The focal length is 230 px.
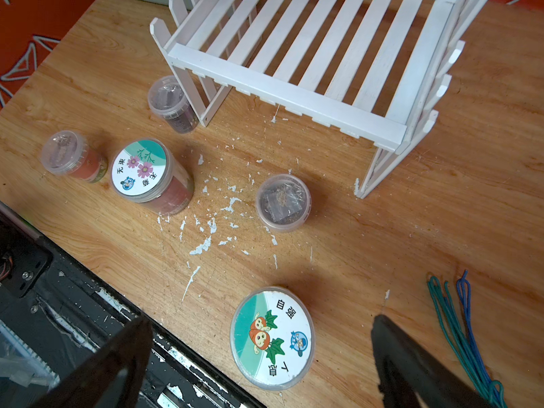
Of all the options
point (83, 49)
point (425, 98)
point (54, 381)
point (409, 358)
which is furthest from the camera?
point (83, 49)

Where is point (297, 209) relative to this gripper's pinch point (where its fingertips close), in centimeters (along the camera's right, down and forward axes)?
(3.5, -4.3, 18.7)

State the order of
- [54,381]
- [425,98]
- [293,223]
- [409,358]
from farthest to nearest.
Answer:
[54,381]
[293,223]
[425,98]
[409,358]

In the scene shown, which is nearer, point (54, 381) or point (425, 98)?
point (425, 98)

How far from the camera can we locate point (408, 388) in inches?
3.26

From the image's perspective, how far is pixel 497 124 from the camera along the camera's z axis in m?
0.36

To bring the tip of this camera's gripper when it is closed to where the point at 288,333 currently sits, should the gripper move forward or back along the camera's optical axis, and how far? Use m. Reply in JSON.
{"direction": "forward", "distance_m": 0.127}

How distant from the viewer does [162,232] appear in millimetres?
353

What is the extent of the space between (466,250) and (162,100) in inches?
18.89

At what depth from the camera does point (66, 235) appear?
1.193 ft

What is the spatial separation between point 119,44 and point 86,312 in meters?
0.51

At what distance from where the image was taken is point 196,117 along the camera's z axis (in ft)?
1.30

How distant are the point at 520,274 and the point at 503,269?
1.7cm

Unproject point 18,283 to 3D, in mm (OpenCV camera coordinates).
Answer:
(-403, 118, 340)

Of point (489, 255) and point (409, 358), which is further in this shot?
point (489, 255)

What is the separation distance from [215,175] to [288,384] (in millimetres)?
278

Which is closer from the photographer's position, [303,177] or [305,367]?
[305,367]

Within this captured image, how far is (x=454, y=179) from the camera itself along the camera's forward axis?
34.2 centimetres

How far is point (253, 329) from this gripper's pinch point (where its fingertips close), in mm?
146

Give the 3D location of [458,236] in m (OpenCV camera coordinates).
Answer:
(0.247, 0.040, 0.320)

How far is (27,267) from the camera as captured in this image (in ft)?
1.14

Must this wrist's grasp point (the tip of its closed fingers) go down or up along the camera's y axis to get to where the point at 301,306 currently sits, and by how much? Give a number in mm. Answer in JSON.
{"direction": "down", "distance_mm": 45}

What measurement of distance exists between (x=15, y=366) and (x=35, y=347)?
1.29 inches

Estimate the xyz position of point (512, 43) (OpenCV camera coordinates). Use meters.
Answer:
(0.401, -0.250, 0.400)

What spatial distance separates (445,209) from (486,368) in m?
0.18

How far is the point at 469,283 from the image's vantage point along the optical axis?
294 millimetres

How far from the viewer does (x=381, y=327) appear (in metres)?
0.09
